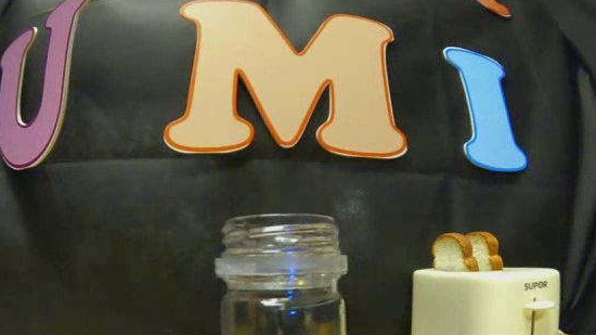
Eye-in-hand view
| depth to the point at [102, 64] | 482 mm |
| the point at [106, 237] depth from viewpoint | 415 mm |
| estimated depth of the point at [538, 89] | 548 mm |
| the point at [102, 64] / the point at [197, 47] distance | 156 mm |
